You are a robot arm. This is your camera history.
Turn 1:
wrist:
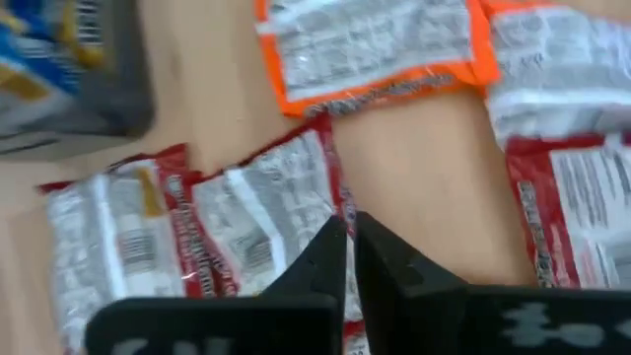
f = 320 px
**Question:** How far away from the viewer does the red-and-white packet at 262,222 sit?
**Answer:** 20.2cm.

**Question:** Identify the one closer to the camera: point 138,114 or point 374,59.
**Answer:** Point 374,59.

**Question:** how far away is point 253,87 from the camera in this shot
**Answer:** 23.9cm.

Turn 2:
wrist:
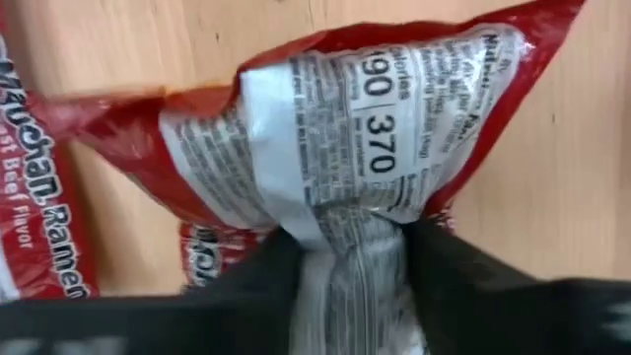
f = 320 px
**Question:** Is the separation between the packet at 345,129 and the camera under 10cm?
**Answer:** Yes.

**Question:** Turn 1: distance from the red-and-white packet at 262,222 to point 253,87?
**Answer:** 10.3cm.

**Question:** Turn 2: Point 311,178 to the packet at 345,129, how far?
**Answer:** 1.5cm.

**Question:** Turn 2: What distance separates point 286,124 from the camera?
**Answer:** 7.3cm.

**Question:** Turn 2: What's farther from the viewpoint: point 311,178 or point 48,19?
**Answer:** Point 48,19.

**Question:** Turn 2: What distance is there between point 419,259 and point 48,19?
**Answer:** 14.1cm.

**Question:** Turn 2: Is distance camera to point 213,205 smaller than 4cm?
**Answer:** No.

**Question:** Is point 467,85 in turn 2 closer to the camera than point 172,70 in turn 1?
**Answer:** Yes.

